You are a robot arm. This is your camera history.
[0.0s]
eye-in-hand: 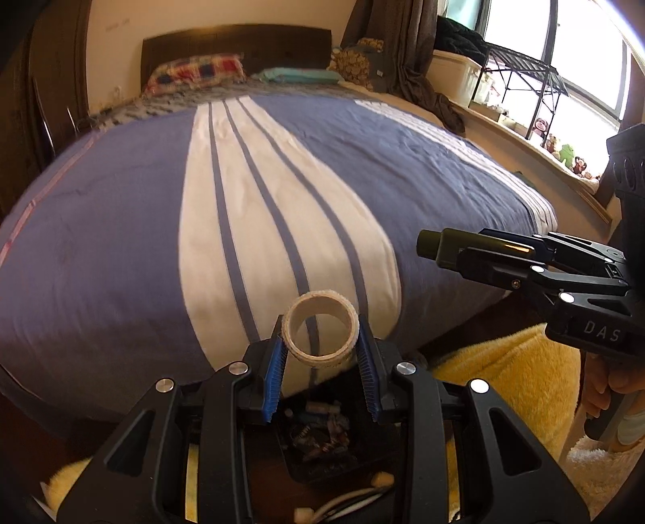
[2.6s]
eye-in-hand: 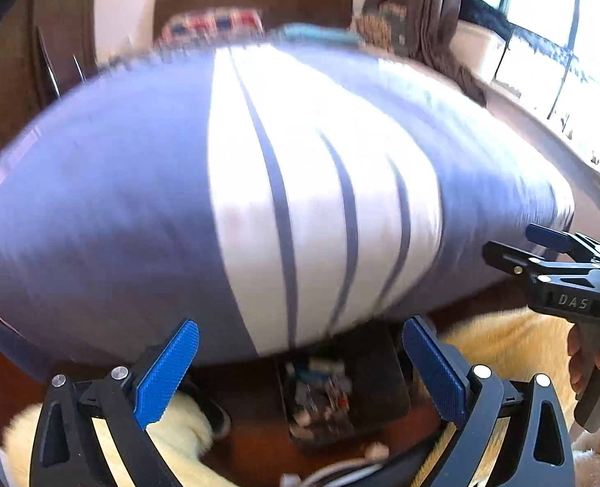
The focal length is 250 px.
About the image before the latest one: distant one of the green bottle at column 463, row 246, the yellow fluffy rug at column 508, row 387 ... The yellow fluffy rug
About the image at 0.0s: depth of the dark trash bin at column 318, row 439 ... 0.466 meters
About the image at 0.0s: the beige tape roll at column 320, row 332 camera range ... 0.222 meters
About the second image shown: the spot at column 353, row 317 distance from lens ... 0.304 meters
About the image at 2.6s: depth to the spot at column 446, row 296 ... 0.344 meters
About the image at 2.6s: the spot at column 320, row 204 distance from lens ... 0.182 meters
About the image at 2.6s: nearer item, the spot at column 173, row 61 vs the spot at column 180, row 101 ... The spot at column 180, row 101
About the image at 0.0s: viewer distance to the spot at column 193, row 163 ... 0.330 meters
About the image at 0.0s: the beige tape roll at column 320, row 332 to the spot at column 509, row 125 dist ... 1.506 meters
